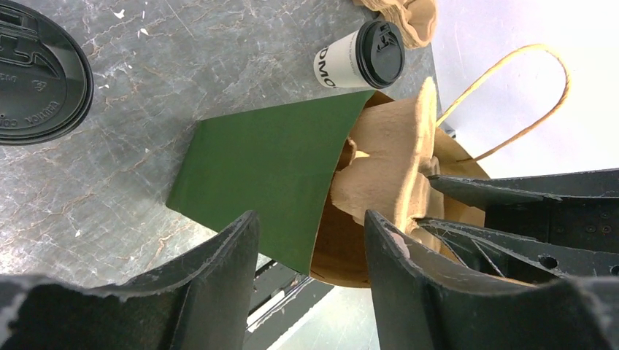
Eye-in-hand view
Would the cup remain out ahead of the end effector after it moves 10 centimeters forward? Yes
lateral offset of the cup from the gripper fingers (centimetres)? Right 6.3 centimeters
